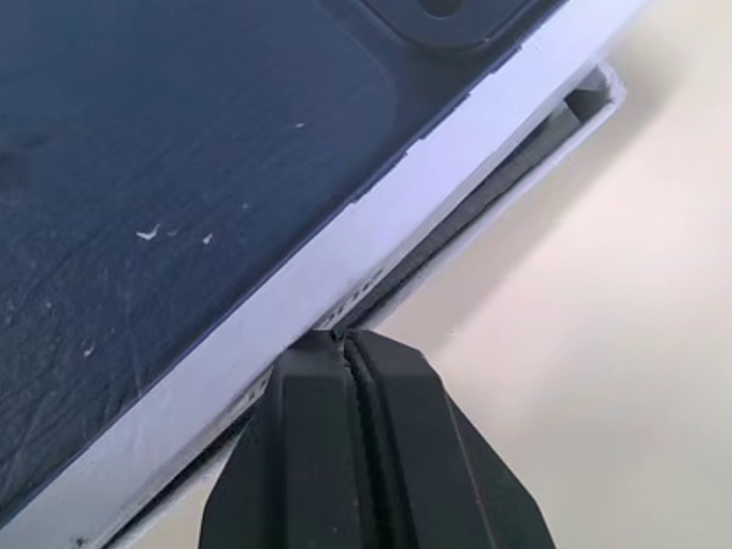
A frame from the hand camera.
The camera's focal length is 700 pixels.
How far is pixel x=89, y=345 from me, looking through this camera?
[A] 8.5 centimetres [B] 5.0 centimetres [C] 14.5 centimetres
A
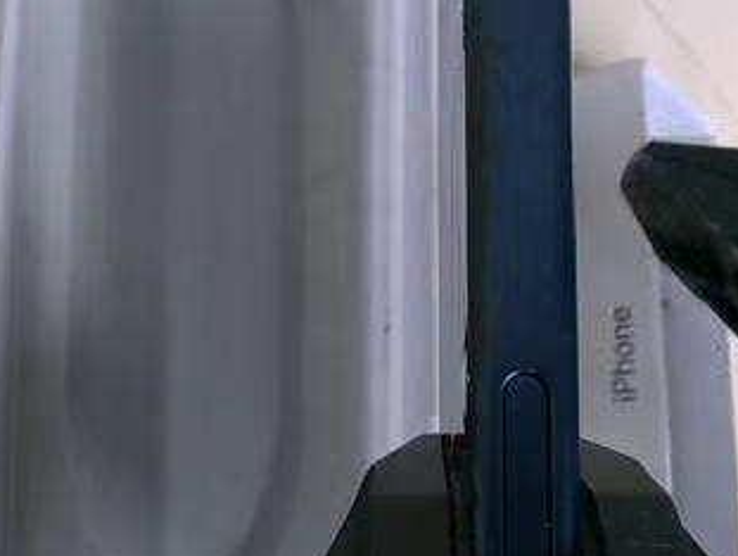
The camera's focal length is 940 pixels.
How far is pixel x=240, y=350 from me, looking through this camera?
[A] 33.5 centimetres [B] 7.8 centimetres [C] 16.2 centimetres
C
